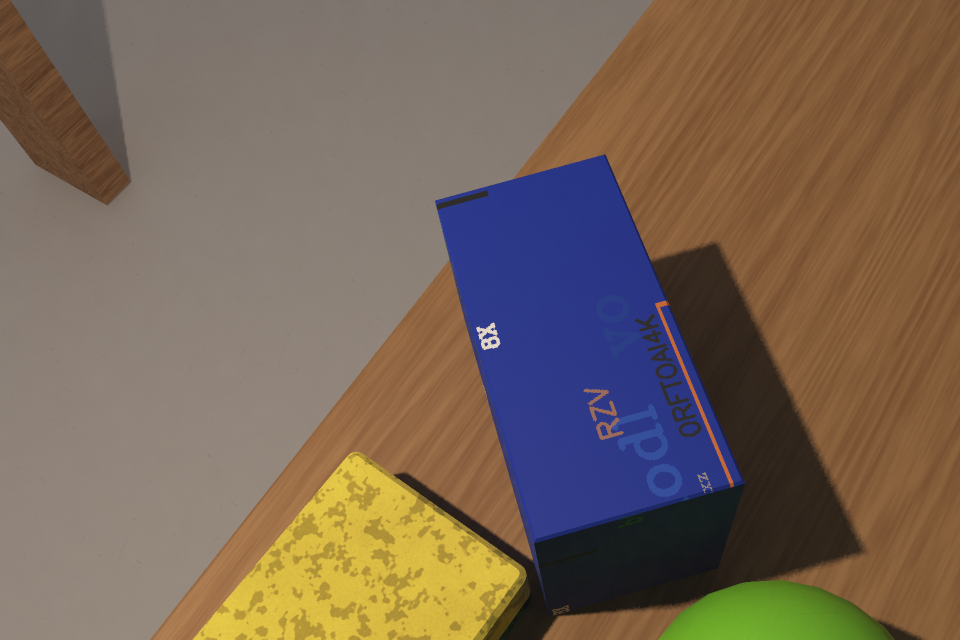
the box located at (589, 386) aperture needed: 0.059 metres
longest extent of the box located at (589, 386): 0.139 metres
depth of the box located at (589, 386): 0.277 metres
